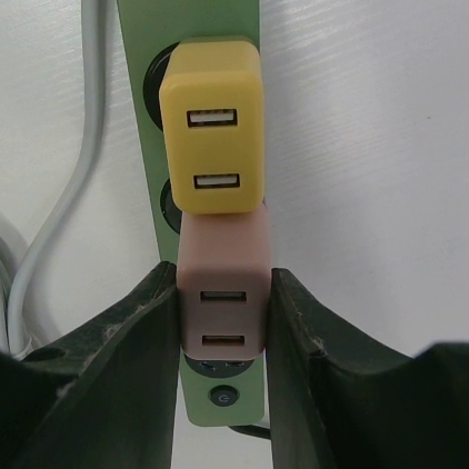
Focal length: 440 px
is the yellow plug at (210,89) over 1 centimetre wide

Yep

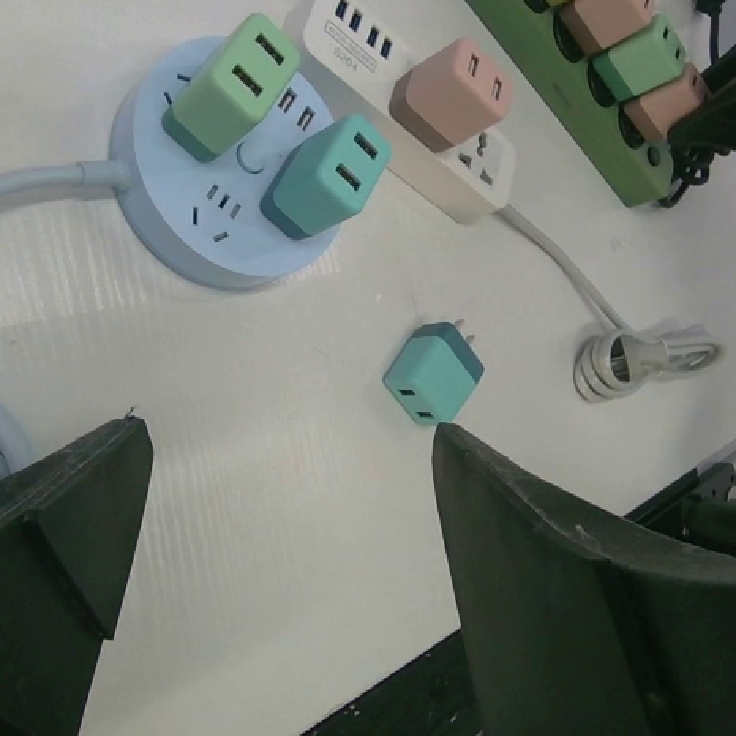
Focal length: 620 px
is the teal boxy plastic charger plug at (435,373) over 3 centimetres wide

Yep

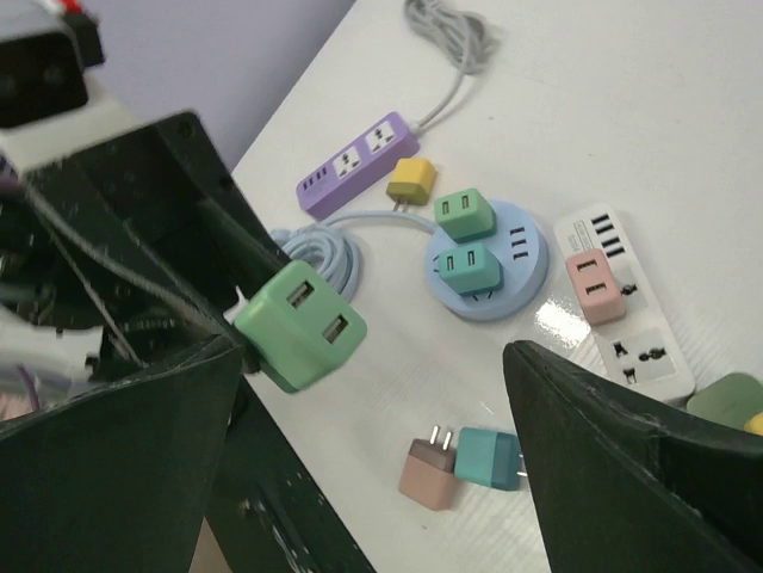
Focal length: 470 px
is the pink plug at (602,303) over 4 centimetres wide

Nope

